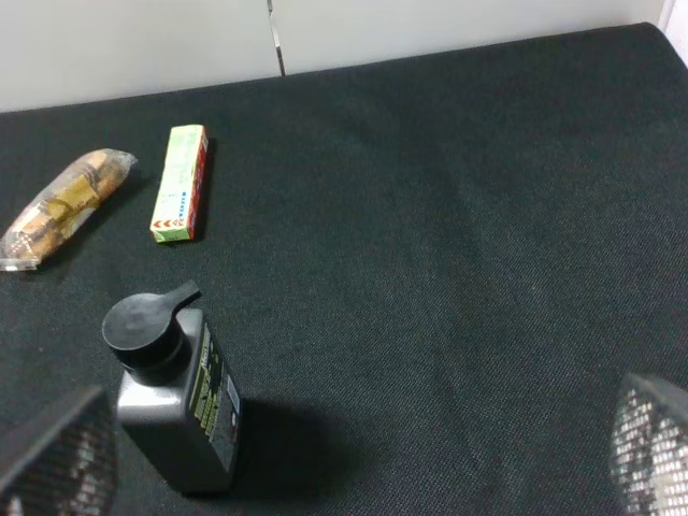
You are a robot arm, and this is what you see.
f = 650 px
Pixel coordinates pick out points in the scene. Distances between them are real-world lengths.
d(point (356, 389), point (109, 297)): 203 millimetres.
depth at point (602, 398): 404 millimetres.
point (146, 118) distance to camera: 640 millimetres.
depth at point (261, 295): 478 millimetres.
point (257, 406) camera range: 412 millimetres.
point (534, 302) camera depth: 454 millimetres.
